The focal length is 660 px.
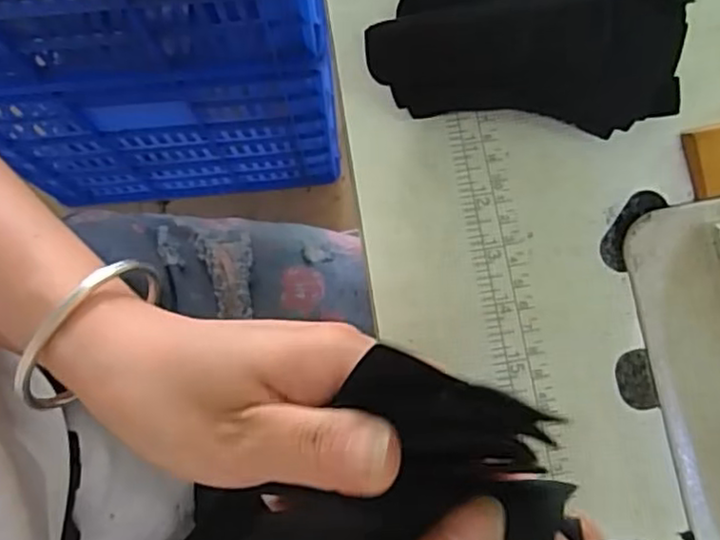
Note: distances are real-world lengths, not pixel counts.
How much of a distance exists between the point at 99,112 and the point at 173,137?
0.110 metres

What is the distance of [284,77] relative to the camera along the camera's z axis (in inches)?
29.01

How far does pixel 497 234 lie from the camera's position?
30.0 cm

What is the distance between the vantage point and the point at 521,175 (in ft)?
0.997

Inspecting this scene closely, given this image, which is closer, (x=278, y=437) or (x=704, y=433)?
(x=278, y=437)

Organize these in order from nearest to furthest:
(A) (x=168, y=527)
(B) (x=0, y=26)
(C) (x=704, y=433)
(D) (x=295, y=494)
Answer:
(D) (x=295, y=494), (C) (x=704, y=433), (A) (x=168, y=527), (B) (x=0, y=26)

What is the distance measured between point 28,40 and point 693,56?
0.591 m

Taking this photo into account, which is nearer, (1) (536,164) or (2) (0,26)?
(1) (536,164)

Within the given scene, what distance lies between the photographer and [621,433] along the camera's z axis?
0.919 ft

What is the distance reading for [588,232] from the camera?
29.6 cm

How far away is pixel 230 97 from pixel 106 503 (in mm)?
543

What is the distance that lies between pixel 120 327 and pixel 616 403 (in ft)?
0.662

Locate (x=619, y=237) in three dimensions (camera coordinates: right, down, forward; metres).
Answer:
(0.120, -0.015, 0.300)

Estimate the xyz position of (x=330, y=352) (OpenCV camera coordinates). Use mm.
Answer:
(-8, 24, 198)

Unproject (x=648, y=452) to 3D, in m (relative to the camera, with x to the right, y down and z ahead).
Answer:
(0.123, 0.077, 0.279)

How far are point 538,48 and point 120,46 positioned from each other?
20.39 inches

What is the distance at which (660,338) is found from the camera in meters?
0.284

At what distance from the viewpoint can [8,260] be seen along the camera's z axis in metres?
0.243

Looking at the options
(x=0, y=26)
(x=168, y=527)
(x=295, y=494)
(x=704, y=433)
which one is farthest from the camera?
(x=0, y=26)

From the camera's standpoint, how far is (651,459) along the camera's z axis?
0.913 feet

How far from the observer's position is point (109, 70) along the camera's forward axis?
0.696 meters

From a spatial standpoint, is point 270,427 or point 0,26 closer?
point 270,427

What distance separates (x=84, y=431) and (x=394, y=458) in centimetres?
23.3
